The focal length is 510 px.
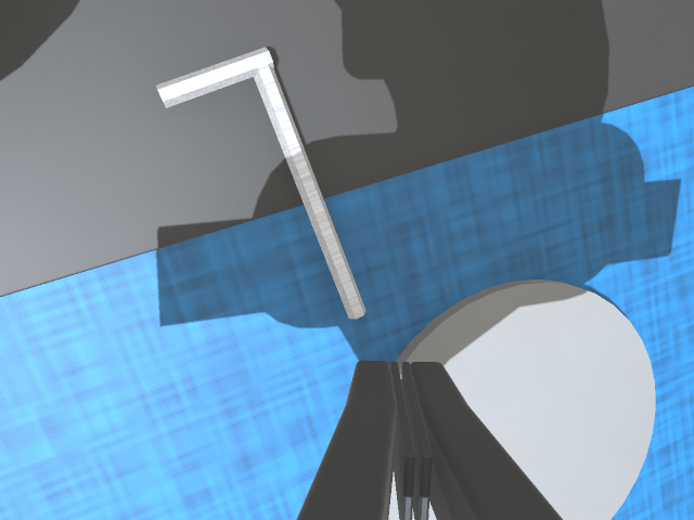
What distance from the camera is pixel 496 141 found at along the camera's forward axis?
13.4 centimetres

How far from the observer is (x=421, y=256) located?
133mm

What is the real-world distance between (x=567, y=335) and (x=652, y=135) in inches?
2.46

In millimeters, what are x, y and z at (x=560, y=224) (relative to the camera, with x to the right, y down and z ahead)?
(60, -10, 144)

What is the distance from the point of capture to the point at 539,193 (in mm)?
140

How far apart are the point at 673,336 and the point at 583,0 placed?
10.7cm

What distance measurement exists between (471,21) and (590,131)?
46mm

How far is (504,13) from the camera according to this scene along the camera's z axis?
129 mm

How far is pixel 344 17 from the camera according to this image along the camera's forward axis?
0.117 meters

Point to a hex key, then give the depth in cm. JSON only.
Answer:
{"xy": [290, 146], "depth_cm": 11.4}

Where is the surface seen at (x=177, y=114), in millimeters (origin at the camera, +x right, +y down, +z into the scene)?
(-37, -32, 111)

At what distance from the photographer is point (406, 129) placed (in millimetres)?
127

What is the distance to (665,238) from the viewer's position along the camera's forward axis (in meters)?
0.156

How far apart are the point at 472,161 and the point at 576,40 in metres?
0.044

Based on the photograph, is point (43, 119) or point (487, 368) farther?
point (487, 368)

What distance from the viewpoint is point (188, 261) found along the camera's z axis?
0.116 m

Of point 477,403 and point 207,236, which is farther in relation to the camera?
point 477,403

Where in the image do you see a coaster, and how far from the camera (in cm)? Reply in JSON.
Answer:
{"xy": [550, 388], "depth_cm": 14.8}
